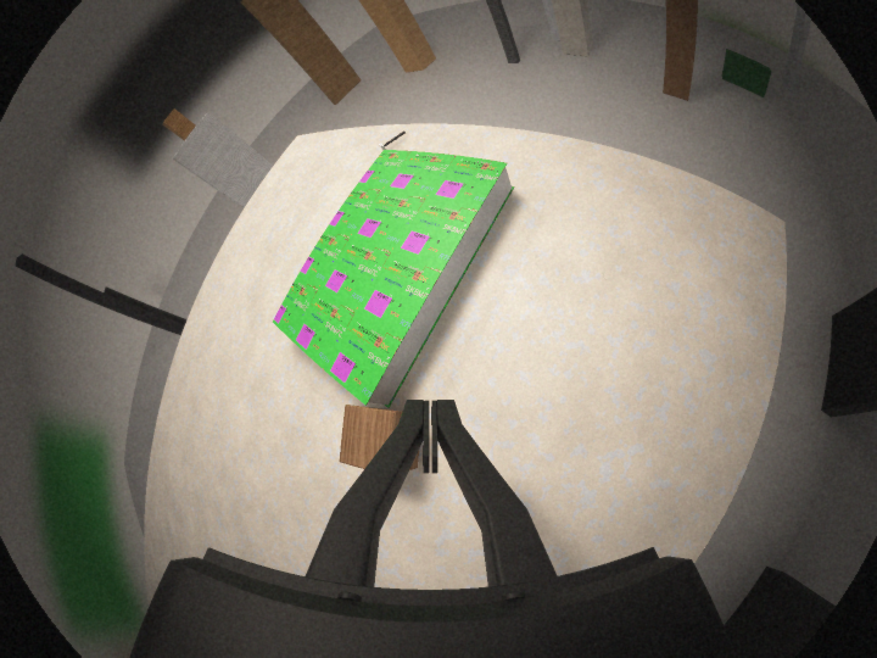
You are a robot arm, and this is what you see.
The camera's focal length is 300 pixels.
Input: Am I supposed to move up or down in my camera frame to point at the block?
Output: Down
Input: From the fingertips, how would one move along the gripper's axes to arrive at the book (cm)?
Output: Left: 3.1cm / up: 3.8cm / forward: 13.2cm
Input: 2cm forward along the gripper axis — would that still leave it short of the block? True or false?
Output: True
